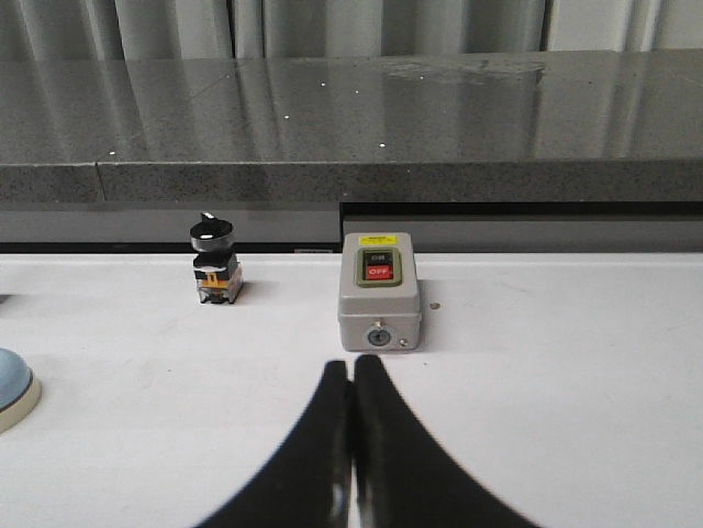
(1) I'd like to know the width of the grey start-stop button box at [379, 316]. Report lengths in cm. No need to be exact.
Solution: About 6 cm.
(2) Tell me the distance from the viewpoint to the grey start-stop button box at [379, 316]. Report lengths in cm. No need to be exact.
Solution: 38 cm or so.
